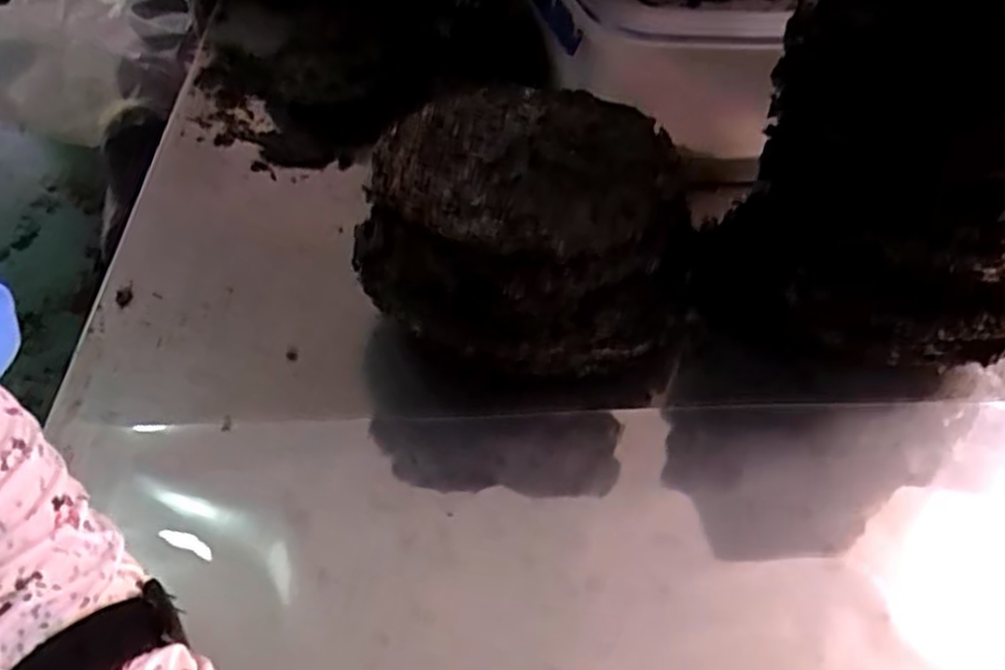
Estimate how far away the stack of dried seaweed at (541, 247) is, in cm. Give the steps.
Opposite edges: (354, 233), (691, 233)
Actual span ≈ 23.5 cm
Span in pixels = 691 - 354 = 337 px
Focal length ≈ 750 px
Depth = focal length * actual span / span in pixels = 750 * 23.5 / 337 = 52.3 cm
